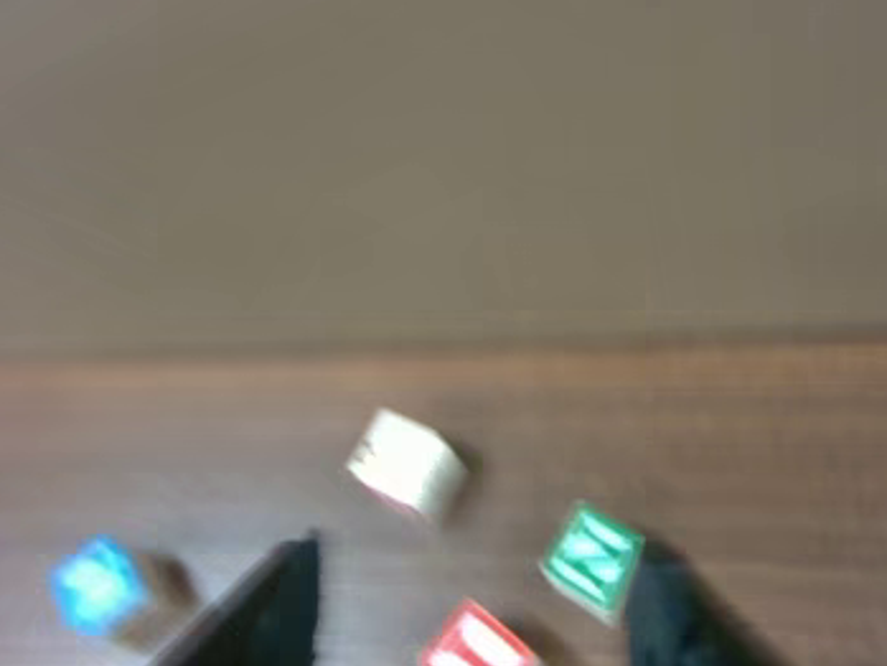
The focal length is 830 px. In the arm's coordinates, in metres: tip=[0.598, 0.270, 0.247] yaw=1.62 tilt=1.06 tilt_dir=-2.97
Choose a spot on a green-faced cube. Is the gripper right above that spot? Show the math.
Green-faced cube: pixel (593, 557)
Spot straight below the gripper: below the image
Gap right in the image ≈ -0.006 m
Gap up in the image ≈ 0.069 m
Image right, in the arm's axes = (cos(yaw), sin(yaw)) = (cos(1.62), sin(1.62)) = (-0.049, 0.999)
Image up, in the arm's axes = (-sin(yaw), cos(yaw)) = (-0.999, -0.049)
Move = gap right × image right + gap up × image up = -0.006 × (-0.049, 0.999) + 0.069 × (-0.999, -0.049) = (-0.069, -0.009) m
New position = tip + move = (0.598, 0.270) + (-0.069, -0.009) = (0.529, 0.261) m
Distance to move = √((-0.069)² + (-0.009)²) = 0.070 m
Lined up (within 0.02 m)? 0.070 ≥ 0.02, so no
